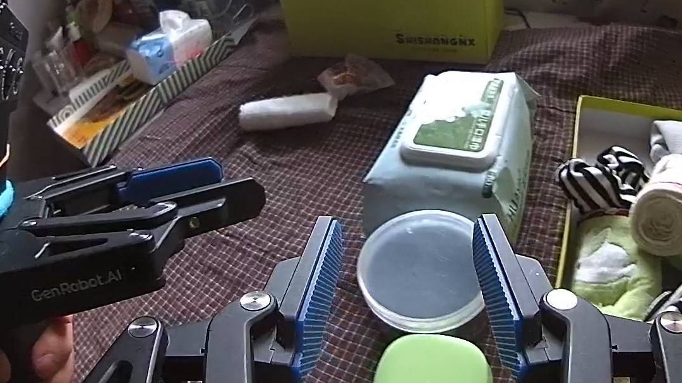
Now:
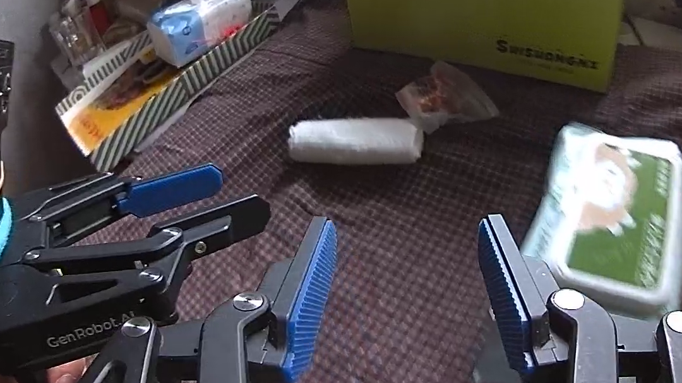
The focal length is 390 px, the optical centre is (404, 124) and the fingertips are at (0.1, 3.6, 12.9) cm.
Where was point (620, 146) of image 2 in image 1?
[462, 75]
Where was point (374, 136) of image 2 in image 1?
[300, 104]
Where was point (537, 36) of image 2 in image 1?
[425, 26]
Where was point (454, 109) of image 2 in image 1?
[360, 83]
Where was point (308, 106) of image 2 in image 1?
[255, 95]
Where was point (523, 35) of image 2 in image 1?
[414, 27]
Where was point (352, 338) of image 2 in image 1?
[281, 236]
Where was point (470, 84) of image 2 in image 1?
[374, 67]
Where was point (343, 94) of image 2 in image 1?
[281, 85]
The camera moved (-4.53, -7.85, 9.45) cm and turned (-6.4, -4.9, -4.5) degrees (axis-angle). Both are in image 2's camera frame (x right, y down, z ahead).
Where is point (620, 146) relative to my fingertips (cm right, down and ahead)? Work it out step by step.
Same point in image 1: (462, 75)
Lens distortion: too large to triangulate
Estimated depth ≈ 19.3 cm
Right of the camera ≈ 12.0 cm
Down from the camera ≈ 1.2 cm
From the fingertips = (right, down, depth) - fingertips = (12.0, 1.2, 19.3) - (0.1, 3.6, 12.9) = (11.9, -2.4, 6.4) cm
Is that point where the fingertips would close? no
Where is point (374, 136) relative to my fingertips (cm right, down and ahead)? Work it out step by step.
Same point in image 1: (300, 104)
Lens distortion: small
Without the rotation = (300, 104) rotated by (6.4, 4.9, 4.5) degrees = (337, 54)
Disparity in y = 54 - 136 = -82 px
Pixels from centre = 54 - 124 = -70 px
Depth = (focal length * move down - pixels from centre * move ahead) / disparity = (390 * (-7.85) - (-70) * 9.45) / (-82) = (-3061.5 - (-661.5)) / (-82) = -2400 / (-82) = 29.3 cm
Right of the camera = (x - centre x) * depth / focal length = (374 - 404) * 29.3 / 390 = -2.3 cm
Down from the camera = (y - centre y) * depth / focal length = (136 - 124) * 29.3 / 390 = 0.9 cm
From the fingertips = (right, down, depth) - fingertips = (-2.3, 0.9, 29.3) - (0.1, 3.6, 12.9) = (-2.4, -2.7, 16.4) cm
Is that point where the fingertips would close? no
